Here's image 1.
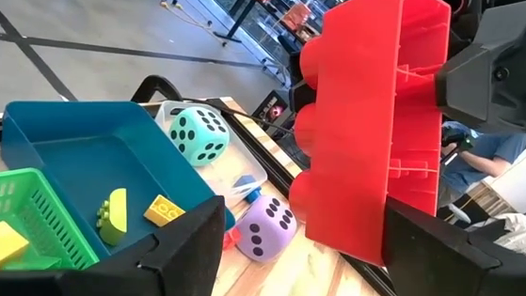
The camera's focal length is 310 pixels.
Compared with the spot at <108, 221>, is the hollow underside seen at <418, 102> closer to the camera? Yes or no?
yes
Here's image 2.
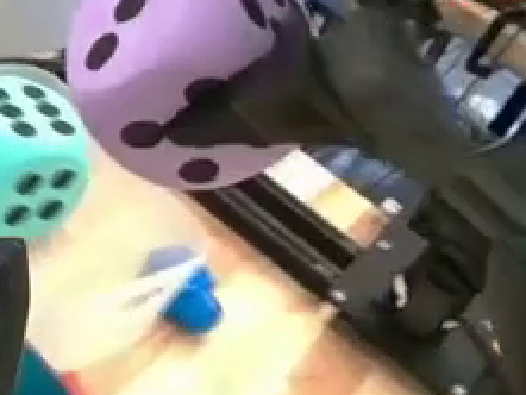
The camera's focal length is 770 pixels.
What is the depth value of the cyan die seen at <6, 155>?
44.3 cm
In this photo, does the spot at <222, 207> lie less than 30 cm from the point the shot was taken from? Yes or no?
no
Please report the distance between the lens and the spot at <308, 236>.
66.0 cm
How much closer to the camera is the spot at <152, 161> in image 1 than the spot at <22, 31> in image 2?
198.6 cm
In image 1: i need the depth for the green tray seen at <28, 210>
31.6 cm
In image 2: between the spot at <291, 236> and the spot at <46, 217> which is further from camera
the spot at <291, 236>
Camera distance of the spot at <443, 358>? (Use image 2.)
59.8 cm
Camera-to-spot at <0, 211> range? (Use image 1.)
30.8 cm
